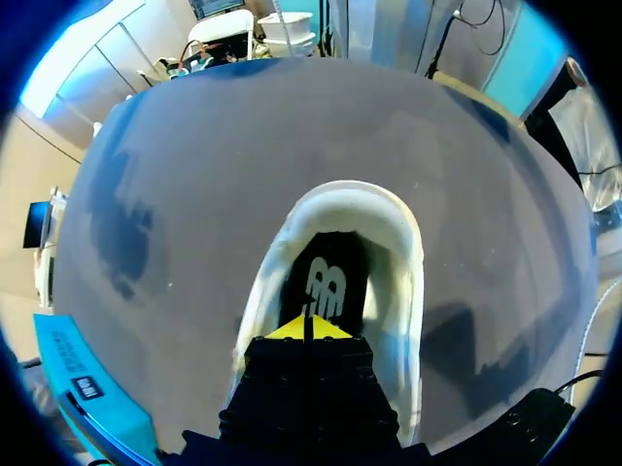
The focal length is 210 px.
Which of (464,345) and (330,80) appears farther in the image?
(330,80)

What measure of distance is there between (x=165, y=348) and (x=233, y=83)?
0.40 meters

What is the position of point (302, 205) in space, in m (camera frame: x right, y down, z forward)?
(-0.002, -0.011, 0.068)

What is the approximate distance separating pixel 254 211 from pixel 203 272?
0.264 feet

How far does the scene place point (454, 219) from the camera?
171 mm

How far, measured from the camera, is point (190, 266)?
0.617ft

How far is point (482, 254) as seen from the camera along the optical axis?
0.16 meters

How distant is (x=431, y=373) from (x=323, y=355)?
15.7cm

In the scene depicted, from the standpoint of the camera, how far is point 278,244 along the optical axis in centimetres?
8.6

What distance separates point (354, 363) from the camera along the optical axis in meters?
0.07

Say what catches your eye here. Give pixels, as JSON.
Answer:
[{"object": "black insole", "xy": [326, 282]}, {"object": "sneaker", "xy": [340, 199]}]

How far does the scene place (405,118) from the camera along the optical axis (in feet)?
0.67

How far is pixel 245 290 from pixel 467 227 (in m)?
0.23

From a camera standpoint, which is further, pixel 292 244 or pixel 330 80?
pixel 330 80

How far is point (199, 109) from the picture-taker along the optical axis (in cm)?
24.7

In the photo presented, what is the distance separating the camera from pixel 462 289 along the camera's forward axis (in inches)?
6.10

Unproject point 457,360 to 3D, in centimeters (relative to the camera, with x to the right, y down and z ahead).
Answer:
(14.8, 12.4, 13.8)
